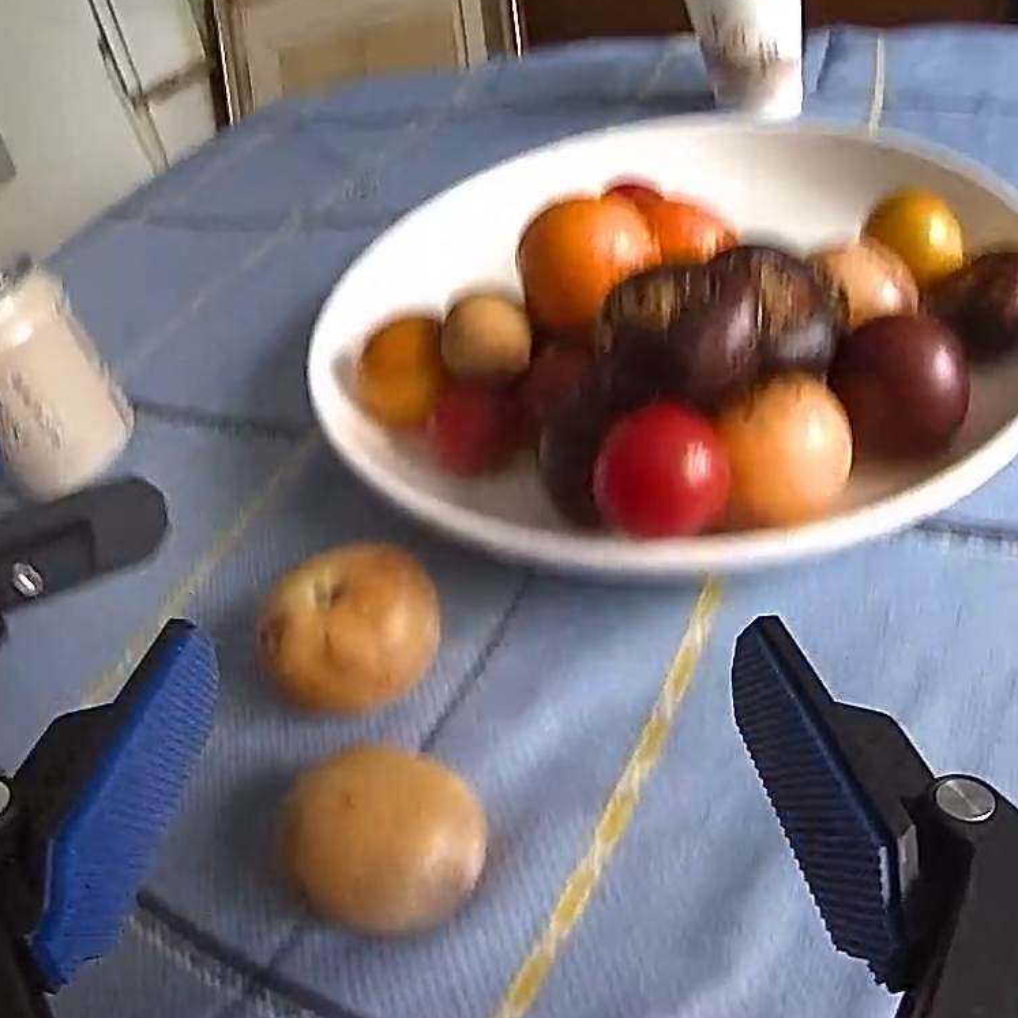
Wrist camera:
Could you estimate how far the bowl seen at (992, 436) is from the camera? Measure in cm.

17.4cm

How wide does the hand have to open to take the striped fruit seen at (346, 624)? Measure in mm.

46mm

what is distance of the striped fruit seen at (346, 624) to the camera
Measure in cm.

19.0cm

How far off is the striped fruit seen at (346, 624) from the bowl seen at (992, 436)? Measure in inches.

6.3in

